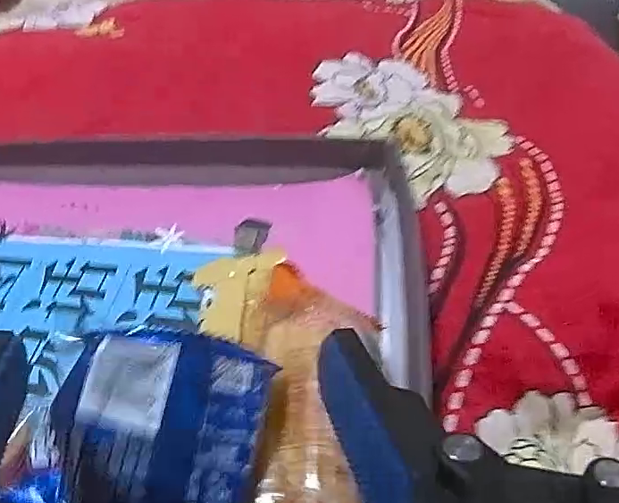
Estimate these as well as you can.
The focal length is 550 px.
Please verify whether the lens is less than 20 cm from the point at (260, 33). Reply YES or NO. NO.
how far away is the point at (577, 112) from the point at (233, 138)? About 23.8 cm.
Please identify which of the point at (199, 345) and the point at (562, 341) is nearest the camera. The point at (199, 345).
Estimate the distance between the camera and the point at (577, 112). About 34.1 cm.
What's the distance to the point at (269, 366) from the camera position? About 15.5 cm.
